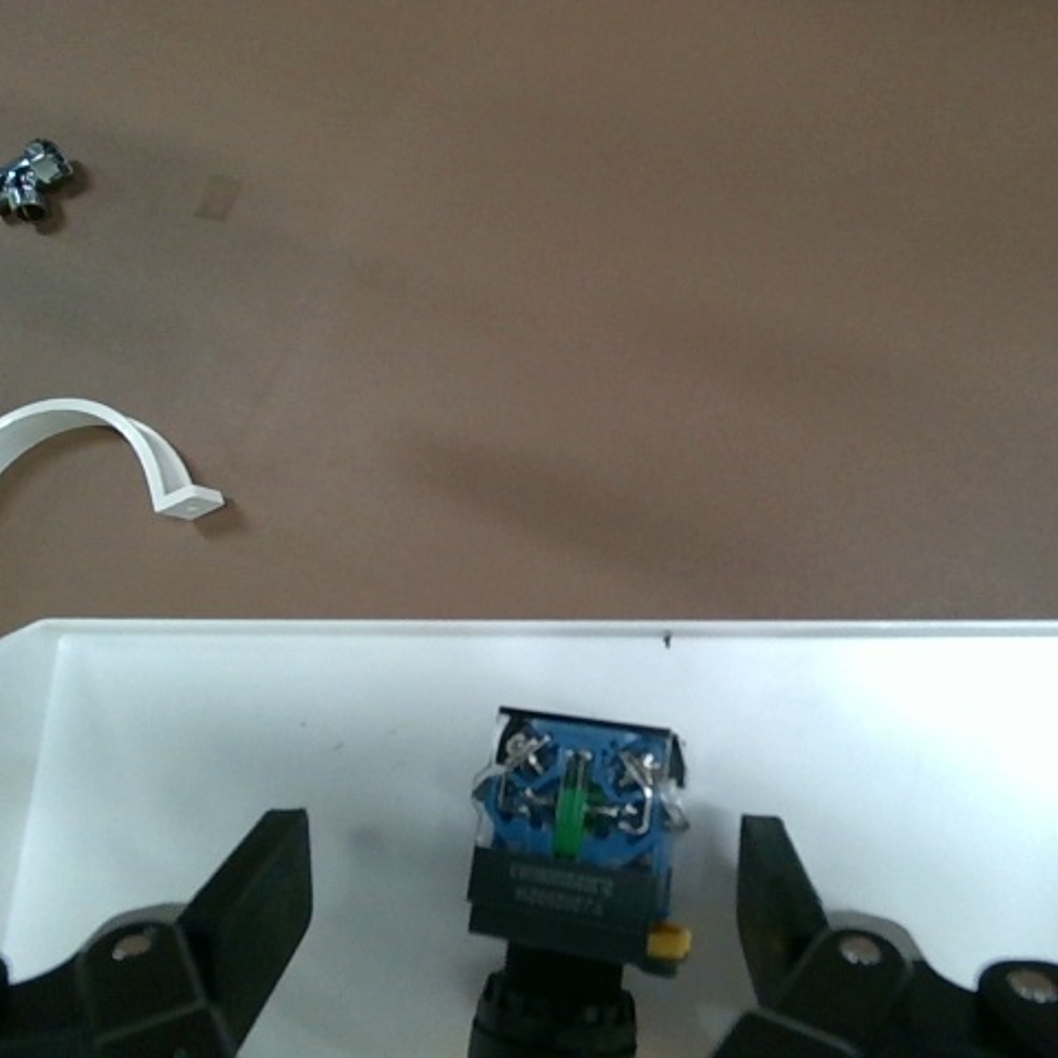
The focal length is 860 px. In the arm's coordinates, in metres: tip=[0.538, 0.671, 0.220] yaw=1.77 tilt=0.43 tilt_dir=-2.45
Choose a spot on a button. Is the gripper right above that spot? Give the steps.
Button: at (519, 856)
Going straight down, the gripper lands at: (531, 842)
Error right in the image ~ 0.001 m
Error up in the image ~ -0.001 m
Image right, in the arm's axes = (cos(yaw), sin(yaw)) = (cos(1.77), sin(1.77)) = (-0.198, 0.980)
Image up, in the arm's axes = (-sin(yaw), cos(yaw)) = (-0.980, -0.198)
Move = error right * image right + error up * image up = 0.001 * (-0.198, 0.980) + (-0.001) * (-0.980, -0.198) = (0.001, 0.001) m
Goal = tip + move = (0.538, 0.671) + (0.001, 0.001) = (0.539, 0.672) m
Distance to move = sqrt(0.001**2 + 0.001**2) = 0.001 m
Lined up (within 0.02 m)? 0.001 < 0.02, so yes
